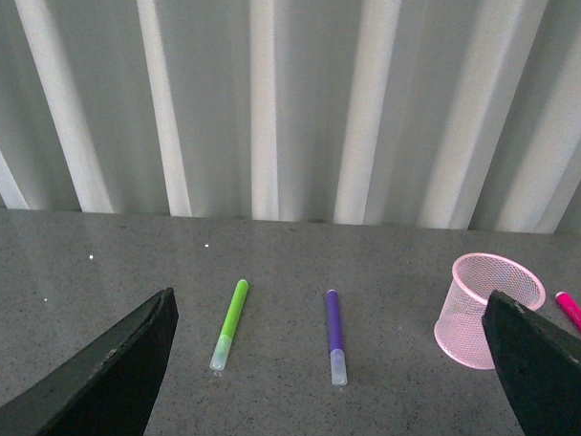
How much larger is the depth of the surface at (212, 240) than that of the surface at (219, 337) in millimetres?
around 173 mm
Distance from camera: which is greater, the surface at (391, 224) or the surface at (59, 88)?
the surface at (391, 224)
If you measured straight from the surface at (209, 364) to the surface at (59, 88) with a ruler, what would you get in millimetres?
around 439 mm
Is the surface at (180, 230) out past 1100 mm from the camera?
no
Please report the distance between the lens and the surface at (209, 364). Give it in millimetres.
around 399 mm
